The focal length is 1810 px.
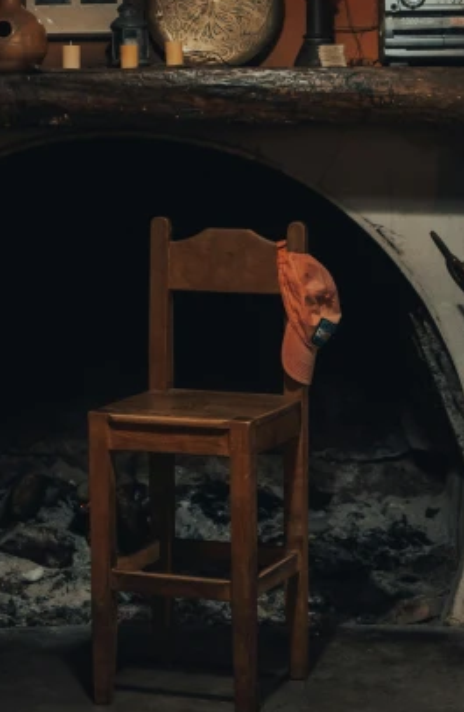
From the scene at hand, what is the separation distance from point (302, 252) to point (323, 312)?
16 cm

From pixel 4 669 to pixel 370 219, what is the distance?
59.7 inches

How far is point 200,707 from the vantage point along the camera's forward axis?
436cm

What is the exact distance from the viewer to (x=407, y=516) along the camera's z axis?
5.74 meters

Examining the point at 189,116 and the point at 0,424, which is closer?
the point at 189,116

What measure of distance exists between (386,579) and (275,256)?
4.52 feet

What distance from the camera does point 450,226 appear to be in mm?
4827

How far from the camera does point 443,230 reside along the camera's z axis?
4.83m

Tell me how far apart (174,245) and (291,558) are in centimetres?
84

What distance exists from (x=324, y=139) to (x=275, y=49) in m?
0.43

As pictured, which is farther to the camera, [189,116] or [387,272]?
[387,272]

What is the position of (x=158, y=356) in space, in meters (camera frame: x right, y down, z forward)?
(-0.19, 0.00, 4.65)

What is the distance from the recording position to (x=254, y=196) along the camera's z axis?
5.93 m

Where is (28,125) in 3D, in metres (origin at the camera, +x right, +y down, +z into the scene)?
(-0.53, -0.61, 4.73)

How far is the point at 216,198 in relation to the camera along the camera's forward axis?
5903 mm

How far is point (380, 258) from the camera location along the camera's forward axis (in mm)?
5732

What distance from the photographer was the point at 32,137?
4.83m

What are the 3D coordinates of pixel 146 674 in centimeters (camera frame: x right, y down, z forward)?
(-22, 80, 459)

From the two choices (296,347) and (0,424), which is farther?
(0,424)

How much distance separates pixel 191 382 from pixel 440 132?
5.20 feet

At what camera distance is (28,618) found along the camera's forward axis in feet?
17.0
